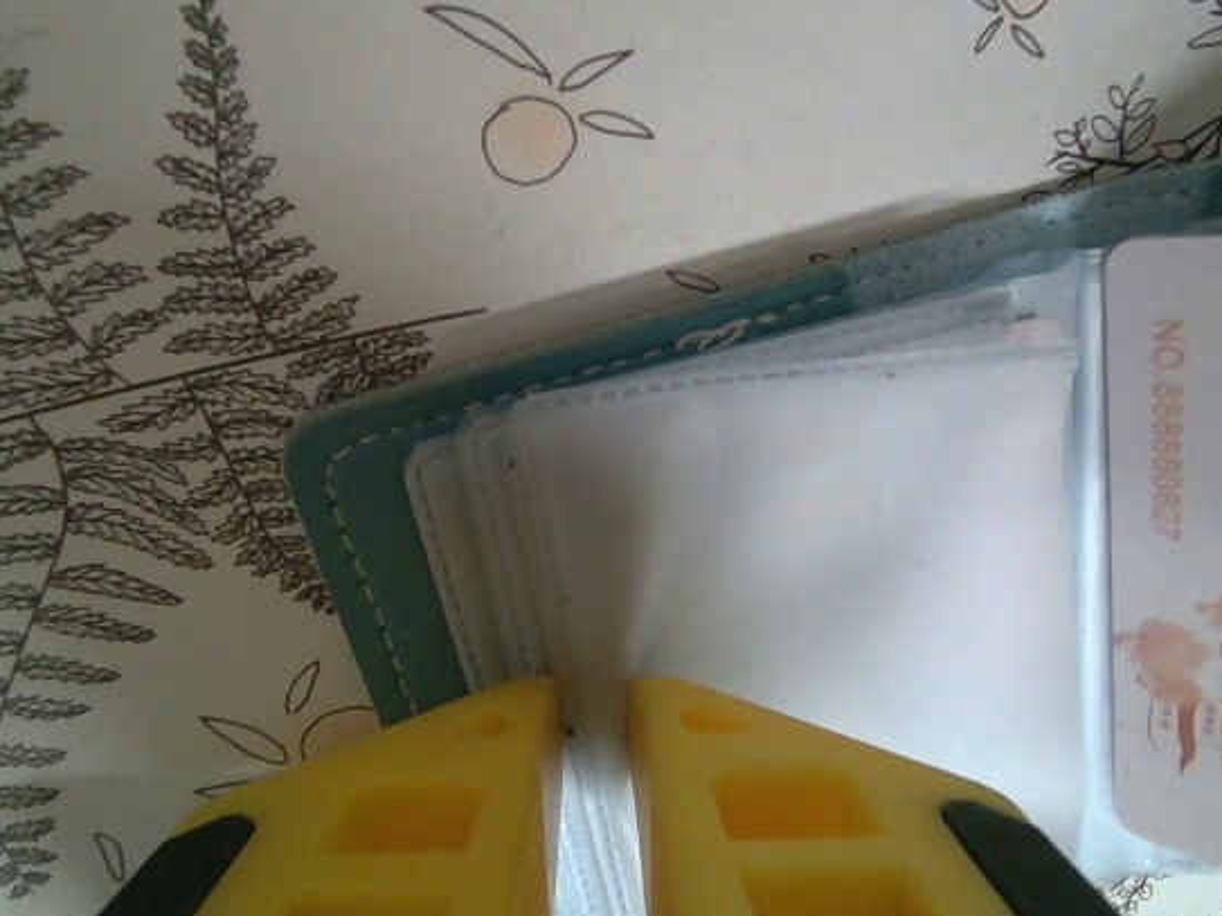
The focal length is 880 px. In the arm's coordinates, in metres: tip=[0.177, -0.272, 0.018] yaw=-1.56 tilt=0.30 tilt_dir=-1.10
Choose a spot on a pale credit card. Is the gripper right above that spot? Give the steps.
Pale credit card: pixel (1198, 307)
Where the gripper would land: (596, 713)
Offset right in the picture ≈ 0.059 m
Offset up in the picture ≈ 0.041 m
Picture right, in the arm's axes = (cos(yaw), sin(yaw)) = (cos(-1.56), sin(-1.56)) = (0.011, -1.000)
Picture up, in the arm's axes = (-sin(yaw), cos(yaw)) = (1.000, 0.011)
Move = offset right × picture right + offset up × picture up = 0.059 × (0.011, -1.000) + 0.041 × (1.000, 0.011) = (0.042, -0.059) m
Goal = tip + move = (0.177, -0.272) + (0.042, -0.059) = (0.219, -0.331) m
Distance to move = √(0.042² + (-0.059)²) = 0.072 m
Lined up (within 0.02 m)? 0.072 ≥ 0.02, so no
